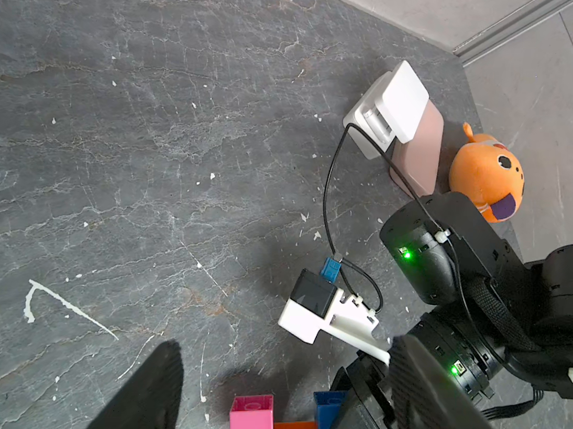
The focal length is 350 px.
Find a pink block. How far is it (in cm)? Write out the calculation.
Location: (252, 414)
Edge pixels: (230, 422), (273, 422)
Span in pixels = 273 - 230 = 43 px
Physical span: about 2.9 cm
Distance = focal length * physical span / span in pixels = 350 * 2.9 / 43 = 23.6 cm
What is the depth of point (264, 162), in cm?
37.6
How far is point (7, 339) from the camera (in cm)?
21.7
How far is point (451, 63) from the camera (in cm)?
74.2
